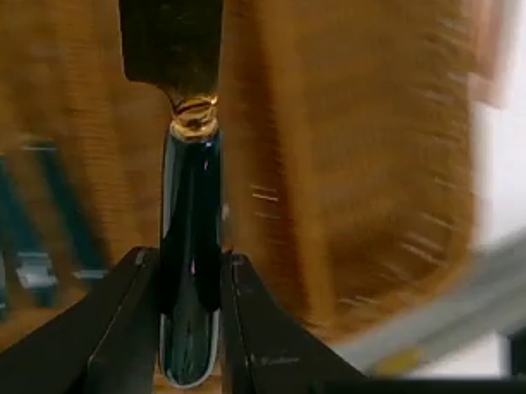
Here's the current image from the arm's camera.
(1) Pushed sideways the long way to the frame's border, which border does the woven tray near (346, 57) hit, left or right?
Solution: left
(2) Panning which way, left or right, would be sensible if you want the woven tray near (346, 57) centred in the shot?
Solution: right
